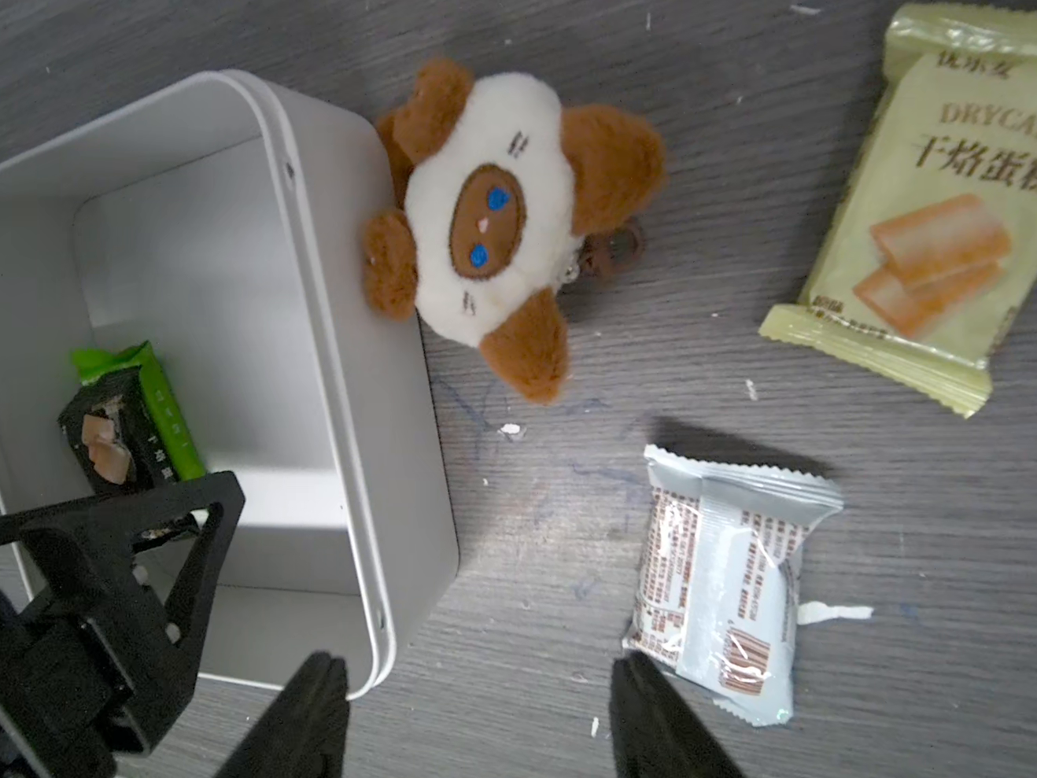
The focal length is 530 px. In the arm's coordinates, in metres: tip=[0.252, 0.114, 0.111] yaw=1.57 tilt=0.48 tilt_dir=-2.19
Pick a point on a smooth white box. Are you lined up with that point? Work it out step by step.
Smooth white box: at (396, 472)
Going straight down, the gripper lands at: (612, 473)
Offset right in the picture: about -0.062 m
Offset up in the picture: about 0.005 m
Picture right, in the arm's axes = (cos(yaw), sin(yaw)) = (cos(1.57), sin(1.57)) = (0.001, 1.000)
Picture up, in the arm's axes = (-sin(yaw), cos(yaw)) = (-1.000, 0.001)
Move = offset right * picture right + offset up * picture up = -0.062 * (0.001, 1.000) + 0.005 * (-1.000, 0.001) = (-0.005, -0.062) m
New position = tip + move = (0.252, 0.114) + (-0.005, -0.062) = (0.247, 0.052) m
Distance to move = sqrt((-0.005)^2 + (-0.062)^2) = 0.062 m
Lined up (within 0.02 m)? 0.062 >= 0.02, so no
